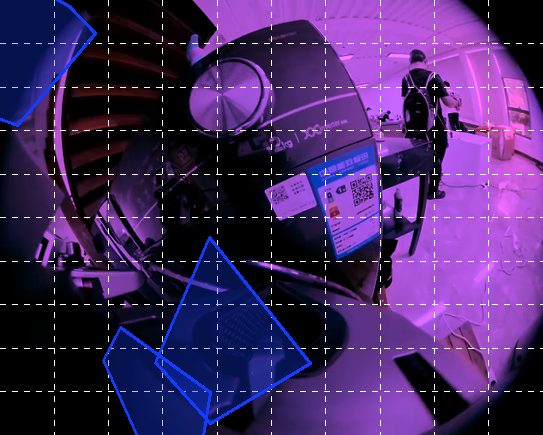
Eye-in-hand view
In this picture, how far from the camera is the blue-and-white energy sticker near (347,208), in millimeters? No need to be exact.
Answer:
Depth: 115 mm.
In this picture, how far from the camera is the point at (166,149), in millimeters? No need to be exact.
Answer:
I'd estimate 95 mm.
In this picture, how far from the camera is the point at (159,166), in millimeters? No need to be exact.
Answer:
Looks like 104 mm.
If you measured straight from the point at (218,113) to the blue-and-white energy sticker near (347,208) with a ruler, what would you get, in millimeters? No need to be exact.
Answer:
roughly 135 mm
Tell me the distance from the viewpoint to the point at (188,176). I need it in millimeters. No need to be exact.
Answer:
Roughly 108 mm from the viewpoint.
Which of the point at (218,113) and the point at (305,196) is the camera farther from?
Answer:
That's the point at (305,196).
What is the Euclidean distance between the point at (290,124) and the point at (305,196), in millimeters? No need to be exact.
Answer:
61 mm
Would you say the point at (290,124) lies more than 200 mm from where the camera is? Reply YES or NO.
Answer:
NO
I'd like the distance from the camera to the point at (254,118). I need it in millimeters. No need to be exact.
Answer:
I'd estimate 72 mm.
